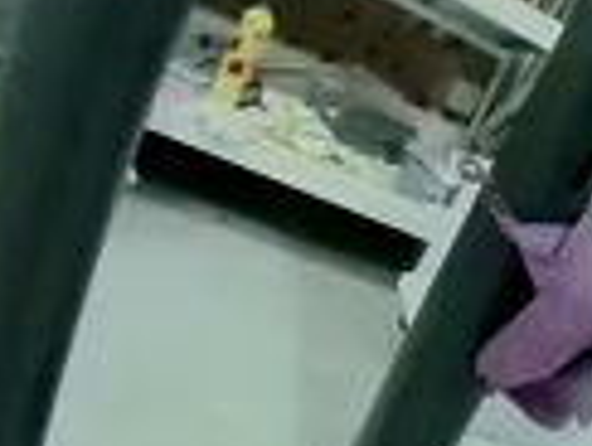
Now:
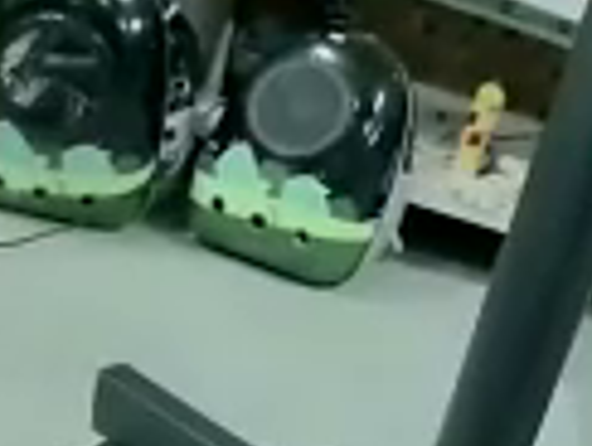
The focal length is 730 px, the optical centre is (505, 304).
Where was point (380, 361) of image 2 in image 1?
hidden
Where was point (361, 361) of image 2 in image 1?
hidden
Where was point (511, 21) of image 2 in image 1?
out of view
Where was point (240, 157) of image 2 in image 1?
out of view
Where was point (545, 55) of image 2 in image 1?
out of view
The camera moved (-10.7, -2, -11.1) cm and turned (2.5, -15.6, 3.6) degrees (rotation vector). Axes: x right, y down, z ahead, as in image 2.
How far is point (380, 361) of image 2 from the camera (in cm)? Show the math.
In image 1: hidden, so can't triangulate
Estimated depth ~ 99.0 cm
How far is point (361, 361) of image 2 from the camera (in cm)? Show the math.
In image 1: hidden, so can't triangulate
Estimated depth ~ 97.0 cm
